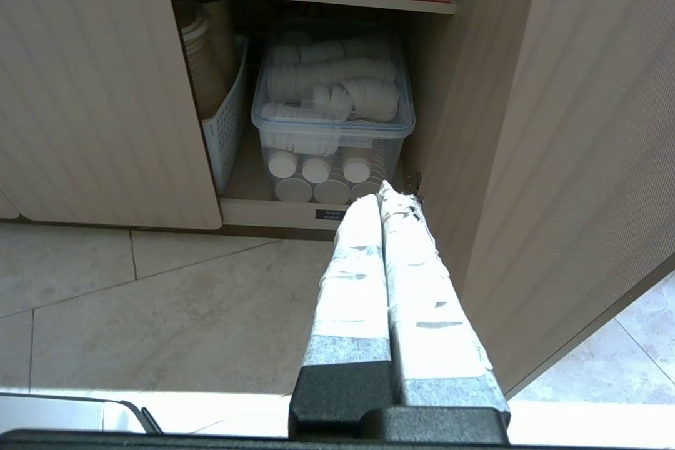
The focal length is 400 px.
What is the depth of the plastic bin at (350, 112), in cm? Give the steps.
True size ≈ 30.2 cm
Edges: (252, 107), (413, 116)
Size in pixels = √((413 - 252)² + (116 - 107)²) = 161 px
Depth = focal length × true size / size in pixels = 400 × 30.2 / 161 = 75.0 cm
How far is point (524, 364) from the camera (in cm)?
43.8
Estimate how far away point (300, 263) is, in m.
0.90
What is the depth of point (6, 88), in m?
0.61
